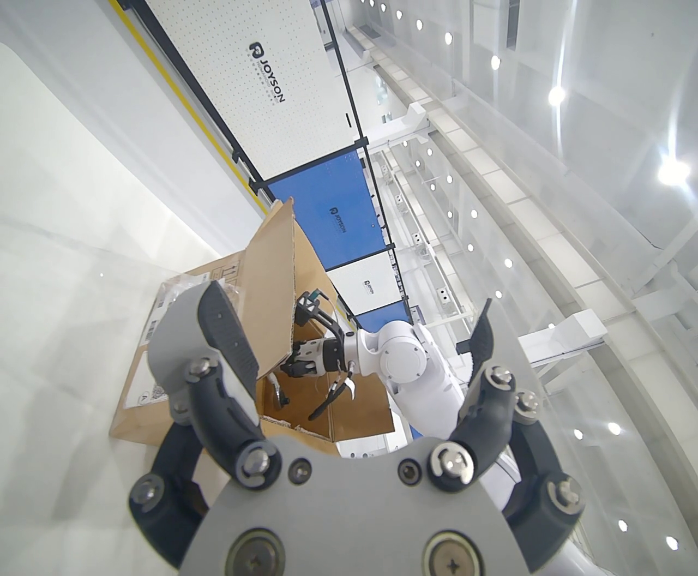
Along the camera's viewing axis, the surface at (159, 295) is 15.9 inches out.
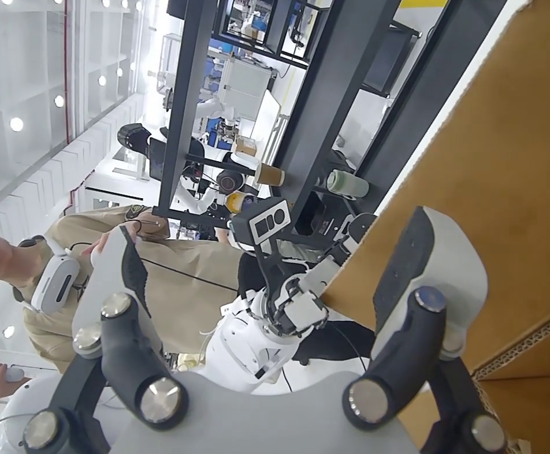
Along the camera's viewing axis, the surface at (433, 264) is 3.1 inches out.
